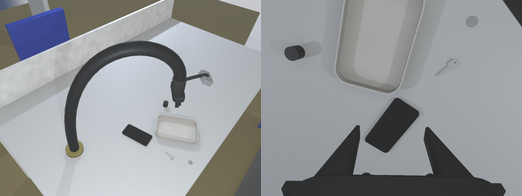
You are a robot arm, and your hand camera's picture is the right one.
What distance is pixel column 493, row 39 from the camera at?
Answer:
0.386 m
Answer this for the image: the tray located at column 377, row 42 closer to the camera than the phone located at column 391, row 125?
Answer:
yes
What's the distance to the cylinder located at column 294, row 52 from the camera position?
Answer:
0.393 m
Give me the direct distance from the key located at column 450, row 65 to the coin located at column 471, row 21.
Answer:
0.098 m
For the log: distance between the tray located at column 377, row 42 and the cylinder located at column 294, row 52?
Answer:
0.182 m
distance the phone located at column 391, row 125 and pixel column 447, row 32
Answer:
0.258 m
